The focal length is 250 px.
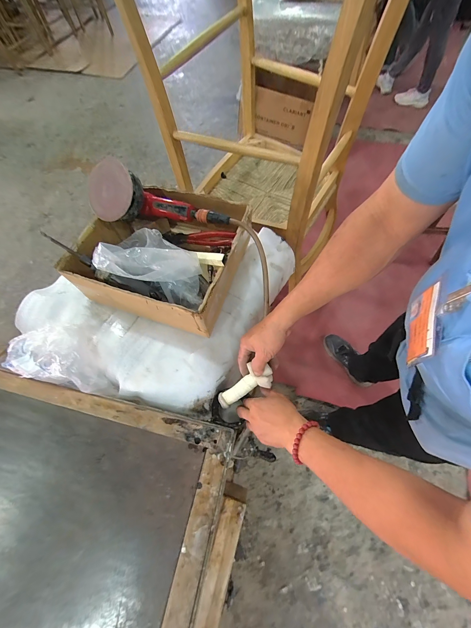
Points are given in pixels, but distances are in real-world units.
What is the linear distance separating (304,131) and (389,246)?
1740 millimetres

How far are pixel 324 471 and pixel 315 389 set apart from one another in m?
0.85

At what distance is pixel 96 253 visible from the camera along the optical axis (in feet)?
1.46

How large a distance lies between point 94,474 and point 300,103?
2020 millimetres

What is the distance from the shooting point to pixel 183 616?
358 mm

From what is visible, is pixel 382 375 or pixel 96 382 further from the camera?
pixel 382 375

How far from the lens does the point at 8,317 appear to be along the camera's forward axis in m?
1.36

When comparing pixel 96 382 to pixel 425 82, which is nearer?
pixel 96 382

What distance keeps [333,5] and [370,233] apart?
5.317 ft

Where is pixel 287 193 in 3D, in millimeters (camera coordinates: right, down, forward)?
(193, -452, 943)

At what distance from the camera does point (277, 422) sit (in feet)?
1.34

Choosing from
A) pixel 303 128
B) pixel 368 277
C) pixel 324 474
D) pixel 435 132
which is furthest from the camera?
pixel 303 128

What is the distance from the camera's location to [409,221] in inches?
12.27

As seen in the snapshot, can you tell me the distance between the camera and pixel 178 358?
0.52m

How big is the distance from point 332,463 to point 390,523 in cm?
8.0

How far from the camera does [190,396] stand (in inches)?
19.90

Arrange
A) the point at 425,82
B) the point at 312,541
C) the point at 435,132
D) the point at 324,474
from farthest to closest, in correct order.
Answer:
the point at 425,82 > the point at 312,541 > the point at 324,474 > the point at 435,132

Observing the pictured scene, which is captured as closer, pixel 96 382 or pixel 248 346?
pixel 248 346

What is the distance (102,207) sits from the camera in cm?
51.6

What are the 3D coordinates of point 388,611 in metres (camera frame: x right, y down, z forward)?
(0.504, 0.979, 0.828)

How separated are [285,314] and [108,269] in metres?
0.32

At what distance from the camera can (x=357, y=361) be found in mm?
1025

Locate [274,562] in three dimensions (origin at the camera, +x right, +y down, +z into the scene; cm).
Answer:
(13.8, 88.3, 89.3)
